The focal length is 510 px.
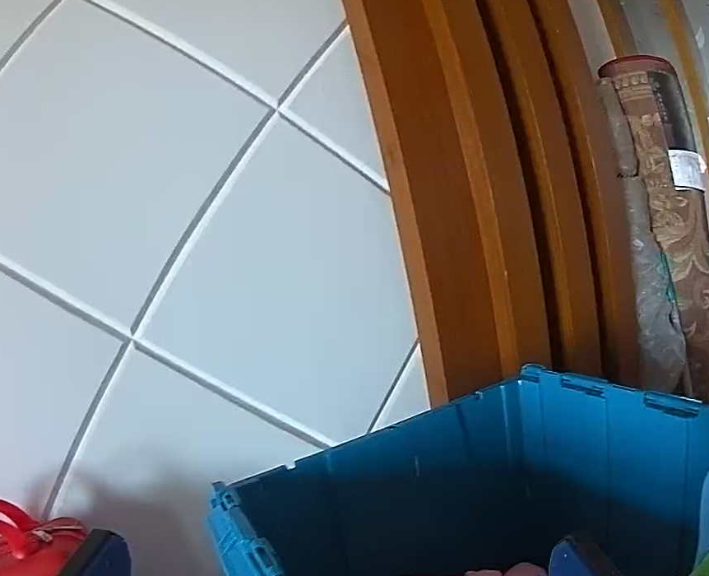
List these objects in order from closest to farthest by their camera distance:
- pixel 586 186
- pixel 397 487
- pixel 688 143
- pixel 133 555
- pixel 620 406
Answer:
pixel 620 406 → pixel 397 487 → pixel 133 555 → pixel 586 186 → pixel 688 143

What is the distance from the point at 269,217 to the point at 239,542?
54.1 centimetres

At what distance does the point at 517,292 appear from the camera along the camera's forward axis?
0.792m

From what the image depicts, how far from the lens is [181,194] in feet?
2.353

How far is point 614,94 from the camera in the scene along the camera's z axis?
40.31 inches

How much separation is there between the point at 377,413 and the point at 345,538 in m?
0.377

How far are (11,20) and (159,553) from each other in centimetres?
90.7

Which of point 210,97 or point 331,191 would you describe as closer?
point 210,97

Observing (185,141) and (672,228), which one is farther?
(672,228)

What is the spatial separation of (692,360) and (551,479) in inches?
28.10

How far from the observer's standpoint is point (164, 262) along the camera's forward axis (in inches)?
27.74

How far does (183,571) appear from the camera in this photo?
690mm

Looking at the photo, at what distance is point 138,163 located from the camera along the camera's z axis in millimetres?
690

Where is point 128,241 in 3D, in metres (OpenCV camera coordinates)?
(-0.323, -0.078, 0.682)

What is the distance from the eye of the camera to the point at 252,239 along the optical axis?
763 millimetres

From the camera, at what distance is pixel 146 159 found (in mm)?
695

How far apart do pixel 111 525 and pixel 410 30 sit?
0.920 metres

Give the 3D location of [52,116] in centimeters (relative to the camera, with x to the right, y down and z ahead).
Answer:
(-43.9, -28.0, 63.0)

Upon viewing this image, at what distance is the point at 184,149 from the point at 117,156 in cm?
10.3

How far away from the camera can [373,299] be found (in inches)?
33.44

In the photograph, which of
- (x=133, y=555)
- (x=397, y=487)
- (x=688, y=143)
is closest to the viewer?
(x=397, y=487)

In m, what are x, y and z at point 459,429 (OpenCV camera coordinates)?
(0.121, 0.159, 0.552)
